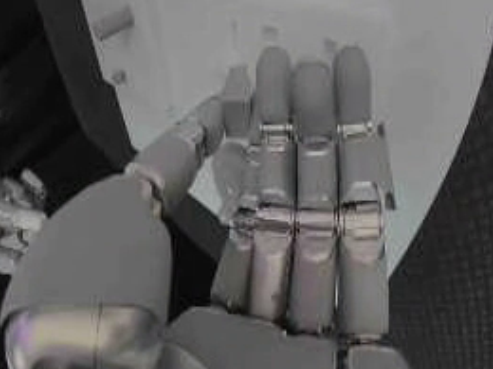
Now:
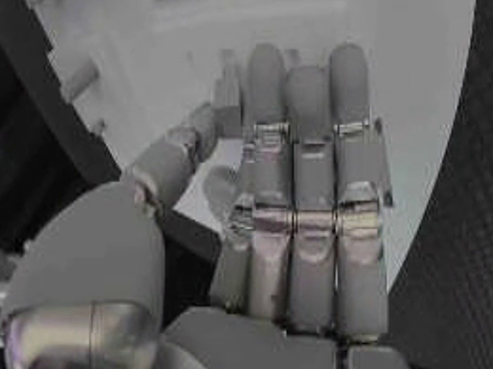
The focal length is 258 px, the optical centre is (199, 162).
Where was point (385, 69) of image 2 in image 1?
[409, 83]
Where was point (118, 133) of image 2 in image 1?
[137, 89]
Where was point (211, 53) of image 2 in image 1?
[255, 27]
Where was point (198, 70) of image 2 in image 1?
[238, 40]
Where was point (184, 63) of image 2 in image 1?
[226, 30]
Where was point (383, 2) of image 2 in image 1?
[417, 25]
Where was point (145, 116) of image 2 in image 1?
[170, 75]
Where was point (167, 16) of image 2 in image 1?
out of view
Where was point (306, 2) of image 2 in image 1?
[352, 5]
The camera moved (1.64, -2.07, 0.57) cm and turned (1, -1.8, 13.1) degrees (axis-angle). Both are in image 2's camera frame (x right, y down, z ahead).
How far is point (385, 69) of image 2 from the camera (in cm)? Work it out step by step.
Match in image 1: (409, 83)
Lens distortion: too large to triangulate
Estimated depth ~ 9.4 cm
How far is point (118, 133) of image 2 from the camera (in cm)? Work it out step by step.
Match in image 1: (137, 89)
Lens distortion: too large to triangulate
Estimated depth ~ 28.3 cm
